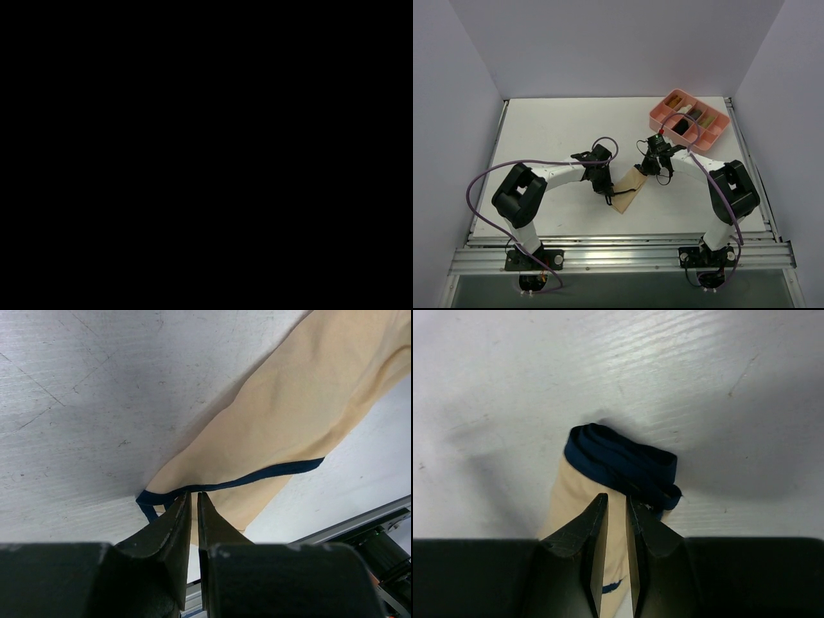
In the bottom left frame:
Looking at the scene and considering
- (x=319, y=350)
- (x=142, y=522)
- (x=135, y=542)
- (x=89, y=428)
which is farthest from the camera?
(x=142, y=522)

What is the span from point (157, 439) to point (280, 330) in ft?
0.26

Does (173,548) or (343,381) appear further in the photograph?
(343,381)

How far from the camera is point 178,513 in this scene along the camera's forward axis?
106 mm

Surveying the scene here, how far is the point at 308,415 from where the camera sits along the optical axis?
0.16m

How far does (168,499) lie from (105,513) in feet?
0.12

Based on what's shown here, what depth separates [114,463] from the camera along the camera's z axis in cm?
12.8

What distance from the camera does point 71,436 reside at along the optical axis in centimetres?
10.9

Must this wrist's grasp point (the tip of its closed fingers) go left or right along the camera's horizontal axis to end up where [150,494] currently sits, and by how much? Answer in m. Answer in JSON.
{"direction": "left", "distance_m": 0.027}

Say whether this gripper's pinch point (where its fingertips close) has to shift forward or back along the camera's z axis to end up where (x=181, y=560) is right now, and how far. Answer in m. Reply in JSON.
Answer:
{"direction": "back", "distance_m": 0.046}

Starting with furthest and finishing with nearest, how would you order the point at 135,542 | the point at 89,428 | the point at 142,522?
1. the point at 142,522
2. the point at 89,428
3. the point at 135,542

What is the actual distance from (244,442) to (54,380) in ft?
0.33

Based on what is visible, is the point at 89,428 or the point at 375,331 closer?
the point at 89,428

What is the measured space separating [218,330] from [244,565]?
102mm

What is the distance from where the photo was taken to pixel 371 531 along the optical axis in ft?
1.31

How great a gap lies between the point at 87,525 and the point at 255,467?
0.11 metres

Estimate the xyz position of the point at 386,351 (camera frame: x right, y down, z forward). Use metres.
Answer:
(0.111, -0.070, 0.151)

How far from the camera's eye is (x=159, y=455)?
0.447ft

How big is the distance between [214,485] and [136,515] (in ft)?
0.17

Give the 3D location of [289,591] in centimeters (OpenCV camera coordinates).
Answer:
(1.0, 1.5, 2.9)

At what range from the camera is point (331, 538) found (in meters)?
0.35

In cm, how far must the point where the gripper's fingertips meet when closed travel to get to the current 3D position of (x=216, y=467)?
2.2

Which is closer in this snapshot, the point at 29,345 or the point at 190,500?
the point at 29,345

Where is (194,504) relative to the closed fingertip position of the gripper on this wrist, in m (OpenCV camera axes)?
(-0.002, 0.009, 0.024)

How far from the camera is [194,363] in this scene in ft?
0.36

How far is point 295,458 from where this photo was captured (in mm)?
182

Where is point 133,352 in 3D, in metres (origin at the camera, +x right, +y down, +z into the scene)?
(-0.028, -0.044, 0.097)
